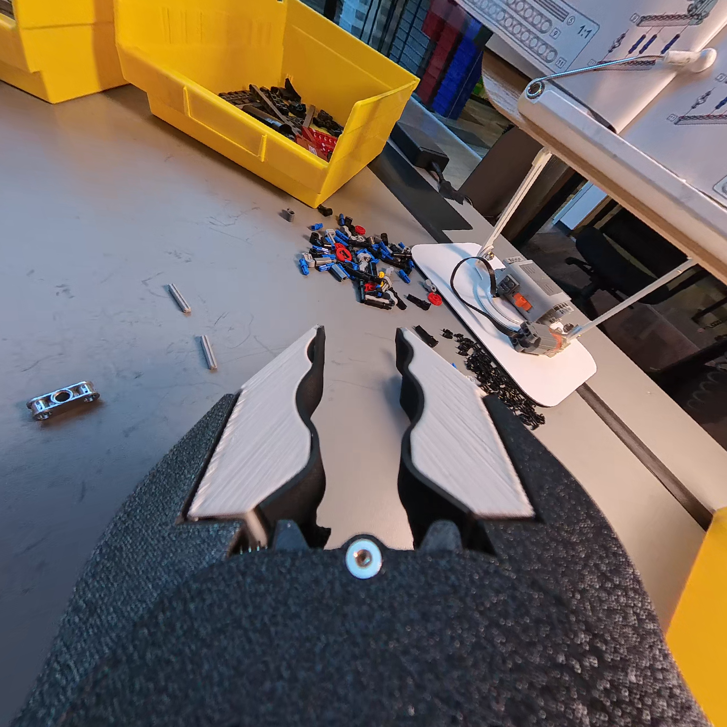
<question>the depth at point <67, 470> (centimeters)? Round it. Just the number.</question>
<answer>13</answer>
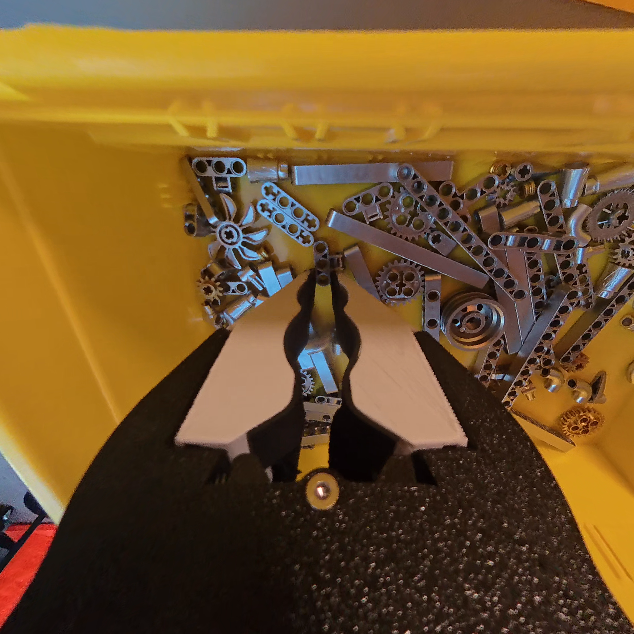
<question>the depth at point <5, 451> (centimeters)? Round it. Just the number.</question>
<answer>8</answer>
